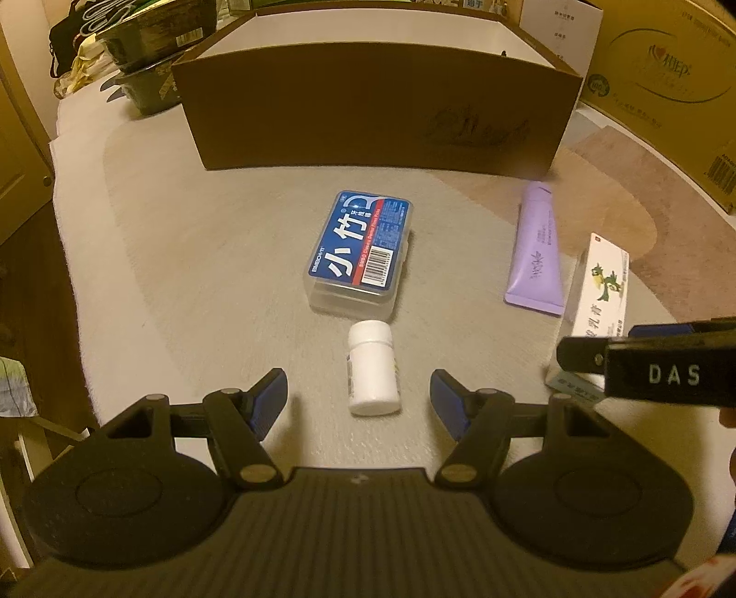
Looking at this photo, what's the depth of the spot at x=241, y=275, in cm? approximately 23.1cm
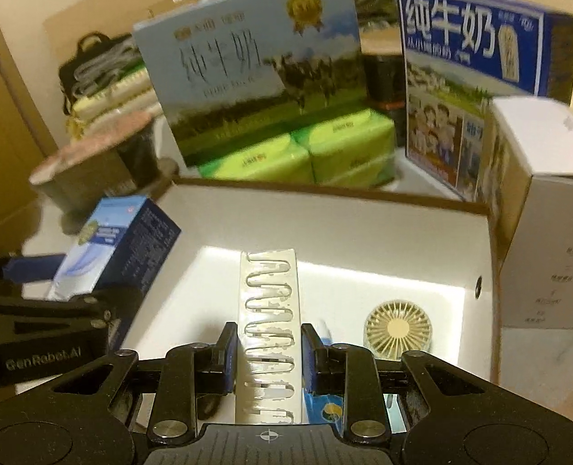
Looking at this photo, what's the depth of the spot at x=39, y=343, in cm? approximately 9.5cm
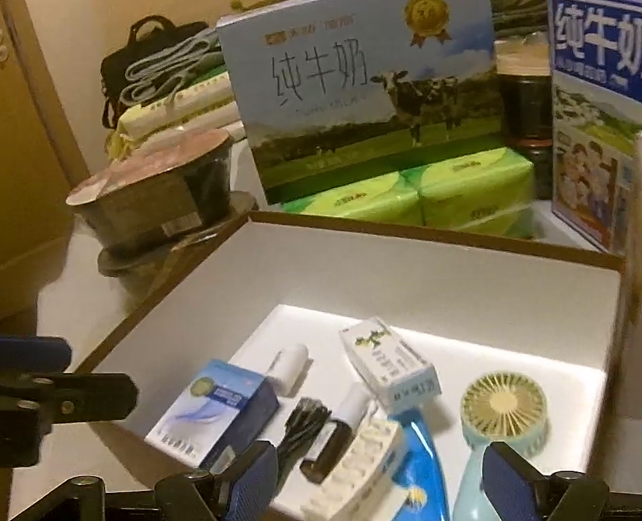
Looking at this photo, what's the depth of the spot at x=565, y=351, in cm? approximately 36.4cm
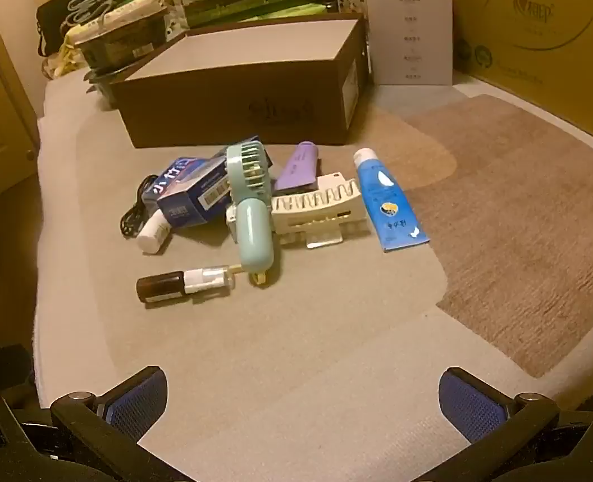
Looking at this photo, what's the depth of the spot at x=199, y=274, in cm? approximately 36.8cm
